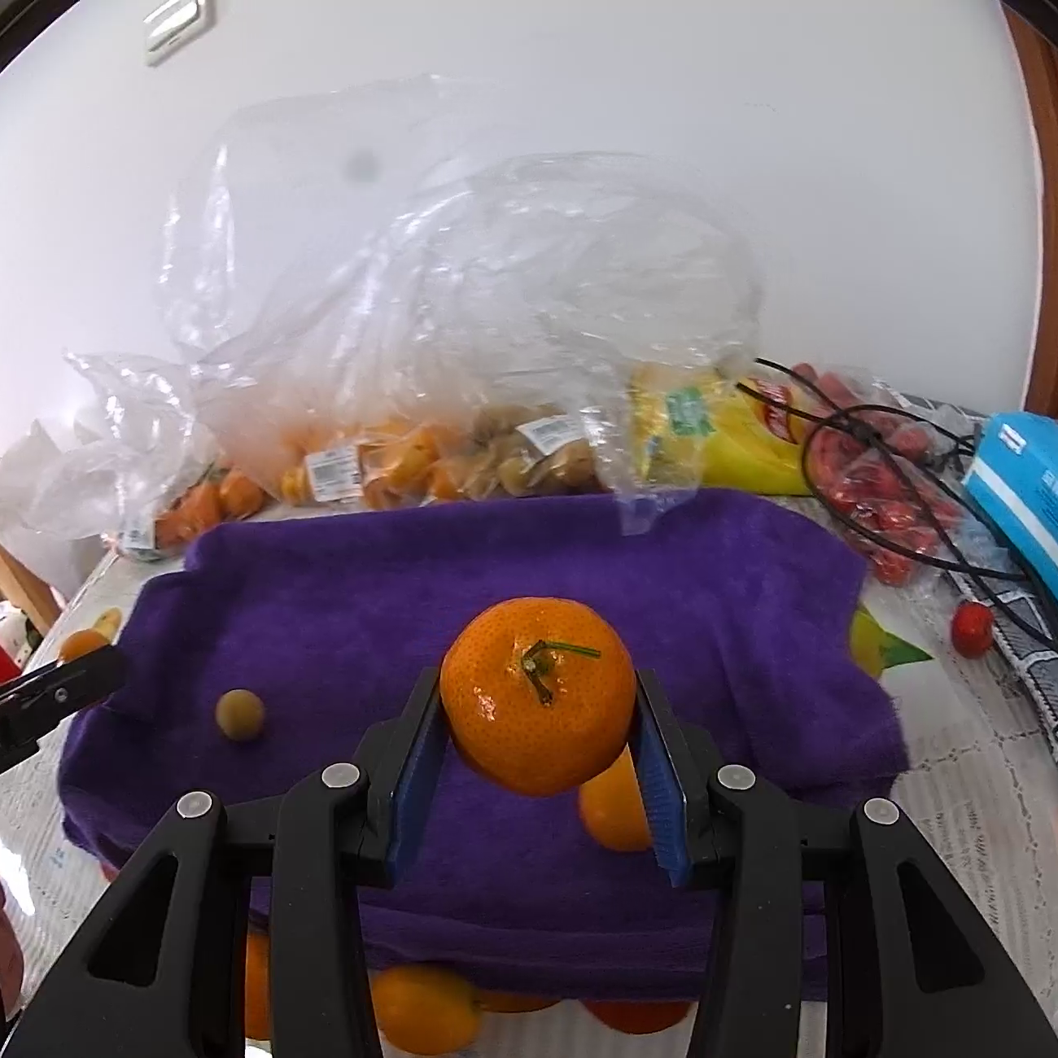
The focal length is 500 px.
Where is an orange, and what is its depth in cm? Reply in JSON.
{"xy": [535, 681], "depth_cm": 9.3}
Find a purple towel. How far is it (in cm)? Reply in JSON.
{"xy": [323, 615], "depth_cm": 26.0}
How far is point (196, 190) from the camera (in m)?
0.153
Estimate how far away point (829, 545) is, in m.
0.215
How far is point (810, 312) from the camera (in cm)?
33.1
